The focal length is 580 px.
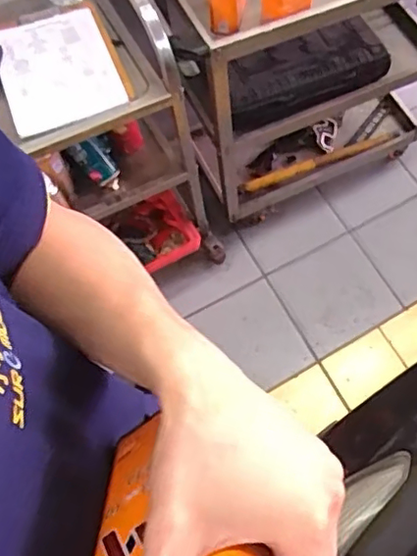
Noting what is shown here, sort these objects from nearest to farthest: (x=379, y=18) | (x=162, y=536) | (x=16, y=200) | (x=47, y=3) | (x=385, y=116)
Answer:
(x=162, y=536) → (x=16, y=200) → (x=47, y=3) → (x=379, y=18) → (x=385, y=116)

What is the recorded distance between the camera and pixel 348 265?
179.4 centimetres

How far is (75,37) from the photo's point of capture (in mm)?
1263

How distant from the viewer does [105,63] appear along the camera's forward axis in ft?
3.95

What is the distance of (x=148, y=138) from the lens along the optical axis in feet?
4.88

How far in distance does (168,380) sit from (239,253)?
4.947ft

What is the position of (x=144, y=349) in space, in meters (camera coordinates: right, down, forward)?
(-0.033, 0.039, 0.349)

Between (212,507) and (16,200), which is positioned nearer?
(212,507)

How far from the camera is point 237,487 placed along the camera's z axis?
302mm

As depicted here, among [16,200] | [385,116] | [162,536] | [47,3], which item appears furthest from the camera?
[385,116]

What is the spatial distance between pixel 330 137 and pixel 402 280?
1.735ft

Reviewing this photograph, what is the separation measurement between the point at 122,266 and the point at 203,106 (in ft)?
4.11

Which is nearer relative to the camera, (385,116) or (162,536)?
(162,536)

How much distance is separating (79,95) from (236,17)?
357 mm

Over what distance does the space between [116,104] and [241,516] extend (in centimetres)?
100.4

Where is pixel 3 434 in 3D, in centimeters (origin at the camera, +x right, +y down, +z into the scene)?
(-9.1, 7.0, 30.0)

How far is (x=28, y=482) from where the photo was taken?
0.32 meters

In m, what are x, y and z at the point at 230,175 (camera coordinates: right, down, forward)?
(0.073, -0.322, 1.789)

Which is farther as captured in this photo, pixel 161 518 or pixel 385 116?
pixel 385 116

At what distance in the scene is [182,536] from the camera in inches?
11.66

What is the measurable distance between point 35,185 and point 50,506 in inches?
8.58

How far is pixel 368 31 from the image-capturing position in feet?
4.71

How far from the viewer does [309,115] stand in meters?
1.47
